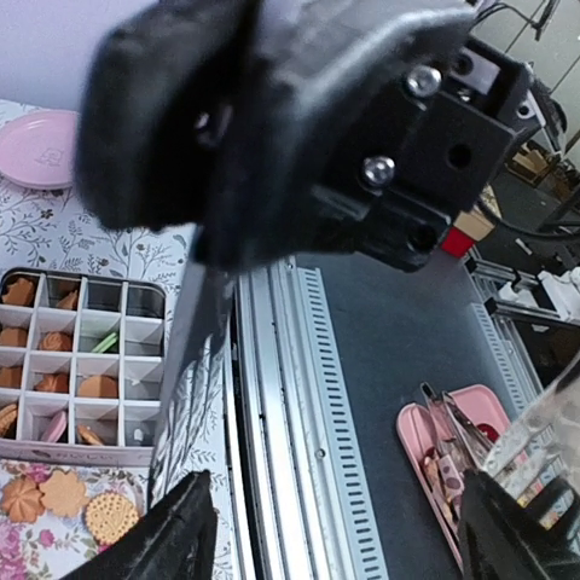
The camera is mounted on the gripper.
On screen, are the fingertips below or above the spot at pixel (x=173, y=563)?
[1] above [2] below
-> 1
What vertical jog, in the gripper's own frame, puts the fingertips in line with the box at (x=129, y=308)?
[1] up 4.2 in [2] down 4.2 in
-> 2
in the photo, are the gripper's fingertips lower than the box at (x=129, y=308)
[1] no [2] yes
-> 2
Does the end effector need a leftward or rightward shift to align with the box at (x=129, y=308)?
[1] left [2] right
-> 1
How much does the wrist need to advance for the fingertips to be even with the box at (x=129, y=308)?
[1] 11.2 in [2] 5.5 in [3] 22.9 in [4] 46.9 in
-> 1
